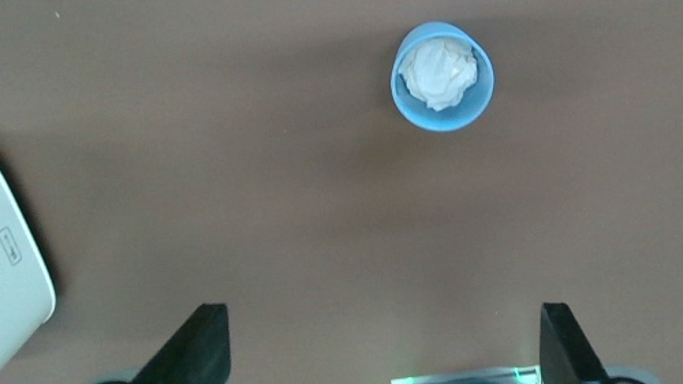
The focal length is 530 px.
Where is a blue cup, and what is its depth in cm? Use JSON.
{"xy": [450, 119], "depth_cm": 43.9}
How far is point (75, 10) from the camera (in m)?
0.47
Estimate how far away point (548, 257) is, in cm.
59.3
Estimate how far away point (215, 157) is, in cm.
52.7
